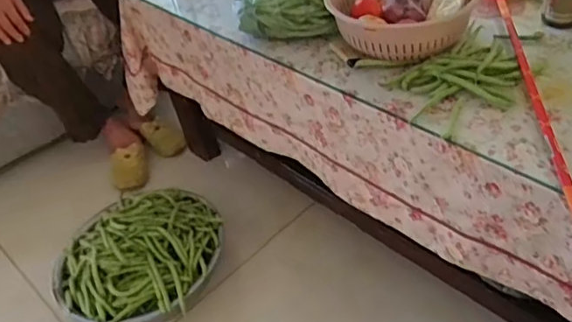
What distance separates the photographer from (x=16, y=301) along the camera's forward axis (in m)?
1.24

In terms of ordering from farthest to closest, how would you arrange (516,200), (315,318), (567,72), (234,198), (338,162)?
(234,198) → (315,318) → (338,162) → (567,72) → (516,200)

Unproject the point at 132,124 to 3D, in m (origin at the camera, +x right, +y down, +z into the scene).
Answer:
(-0.409, -0.101, 1.534)

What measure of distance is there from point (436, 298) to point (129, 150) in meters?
0.84

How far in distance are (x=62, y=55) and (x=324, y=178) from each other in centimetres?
77.1

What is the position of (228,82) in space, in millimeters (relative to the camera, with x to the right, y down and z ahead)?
(-108, -153, 1067)

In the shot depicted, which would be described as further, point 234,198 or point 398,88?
point 234,198

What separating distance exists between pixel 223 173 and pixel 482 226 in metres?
0.83

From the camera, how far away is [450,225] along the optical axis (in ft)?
2.60

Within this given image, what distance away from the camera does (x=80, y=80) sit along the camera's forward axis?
1.43 m

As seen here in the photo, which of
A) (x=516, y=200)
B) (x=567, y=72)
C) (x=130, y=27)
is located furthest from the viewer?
(x=130, y=27)

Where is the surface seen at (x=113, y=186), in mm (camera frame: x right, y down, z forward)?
(-425, 62, 1432)

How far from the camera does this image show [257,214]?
1.30 m

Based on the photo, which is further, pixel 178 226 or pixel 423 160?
pixel 178 226

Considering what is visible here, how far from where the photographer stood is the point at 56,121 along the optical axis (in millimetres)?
1473

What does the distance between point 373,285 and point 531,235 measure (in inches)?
17.06

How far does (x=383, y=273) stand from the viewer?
106.7 centimetres

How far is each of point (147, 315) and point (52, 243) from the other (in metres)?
0.41

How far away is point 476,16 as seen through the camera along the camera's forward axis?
2.995 ft

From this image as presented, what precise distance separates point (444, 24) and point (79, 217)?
39.68 inches

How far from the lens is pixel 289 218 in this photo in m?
1.25

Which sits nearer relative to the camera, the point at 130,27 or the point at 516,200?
the point at 516,200

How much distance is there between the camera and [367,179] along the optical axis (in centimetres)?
89.7
